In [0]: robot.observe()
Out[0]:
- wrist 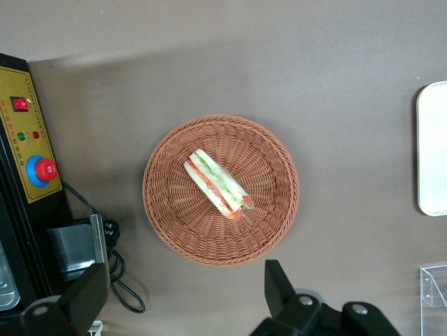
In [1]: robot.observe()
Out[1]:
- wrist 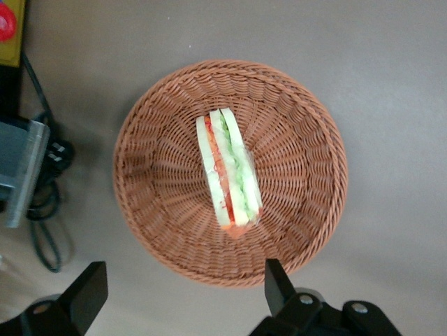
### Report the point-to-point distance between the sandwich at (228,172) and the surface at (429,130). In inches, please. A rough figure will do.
11 inches

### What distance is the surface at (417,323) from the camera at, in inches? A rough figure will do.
16 inches

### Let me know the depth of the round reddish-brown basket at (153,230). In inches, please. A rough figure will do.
15 inches

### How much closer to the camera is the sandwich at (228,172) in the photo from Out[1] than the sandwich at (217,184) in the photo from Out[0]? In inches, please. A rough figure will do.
7 inches

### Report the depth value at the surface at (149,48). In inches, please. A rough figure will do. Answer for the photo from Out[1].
14 inches

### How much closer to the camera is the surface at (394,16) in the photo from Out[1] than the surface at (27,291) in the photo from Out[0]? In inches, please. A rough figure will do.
5 inches

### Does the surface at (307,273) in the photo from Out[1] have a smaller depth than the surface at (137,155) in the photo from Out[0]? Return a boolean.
true

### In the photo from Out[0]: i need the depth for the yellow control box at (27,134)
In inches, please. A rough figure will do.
19 inches

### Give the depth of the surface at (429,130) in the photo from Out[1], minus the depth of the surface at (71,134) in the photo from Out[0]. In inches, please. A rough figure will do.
-8 inches

